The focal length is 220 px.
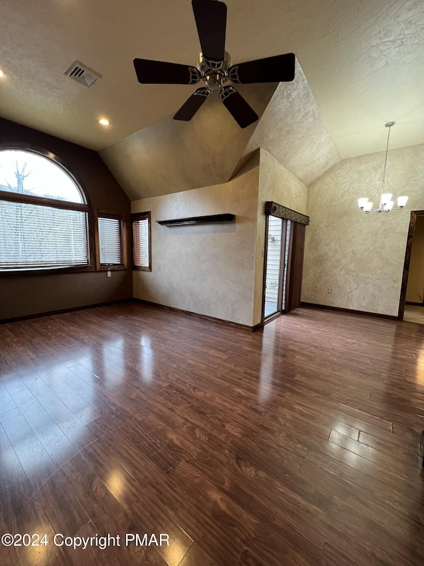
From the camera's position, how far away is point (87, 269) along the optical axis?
5.10 meters

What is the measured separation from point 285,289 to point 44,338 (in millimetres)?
4736

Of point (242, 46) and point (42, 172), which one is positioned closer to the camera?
point (242, 46)

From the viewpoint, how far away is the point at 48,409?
1930 millimetres

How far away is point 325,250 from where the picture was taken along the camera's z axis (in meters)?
5.38

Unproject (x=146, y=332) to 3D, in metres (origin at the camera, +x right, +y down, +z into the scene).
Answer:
(-1.15, 0.87, 3.80)

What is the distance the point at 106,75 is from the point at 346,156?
4839mm

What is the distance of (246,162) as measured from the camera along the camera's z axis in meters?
3.69

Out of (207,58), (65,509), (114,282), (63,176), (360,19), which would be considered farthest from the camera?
(114,282)

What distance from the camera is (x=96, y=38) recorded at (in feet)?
7.34

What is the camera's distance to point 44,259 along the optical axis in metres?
4.47

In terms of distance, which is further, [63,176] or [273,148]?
[63,176]

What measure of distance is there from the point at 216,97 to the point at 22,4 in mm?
2024

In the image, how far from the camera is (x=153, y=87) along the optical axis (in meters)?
2.81

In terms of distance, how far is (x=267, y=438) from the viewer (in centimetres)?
166

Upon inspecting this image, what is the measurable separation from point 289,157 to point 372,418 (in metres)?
4.19

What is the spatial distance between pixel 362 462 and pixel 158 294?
478 centimetres

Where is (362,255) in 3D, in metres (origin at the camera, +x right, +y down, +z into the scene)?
(3.41, -0.63, 4.92)

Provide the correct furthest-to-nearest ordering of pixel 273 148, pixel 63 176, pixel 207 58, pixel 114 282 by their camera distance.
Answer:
pixel 114 282 → pixel 63 176 → pixel 273 148 → pixel 207 58

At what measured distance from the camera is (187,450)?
5.09ft

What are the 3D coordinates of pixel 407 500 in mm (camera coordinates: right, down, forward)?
(1128, 1252, 1254)

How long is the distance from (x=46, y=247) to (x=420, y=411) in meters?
6.19

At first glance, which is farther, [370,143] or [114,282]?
[114,282]
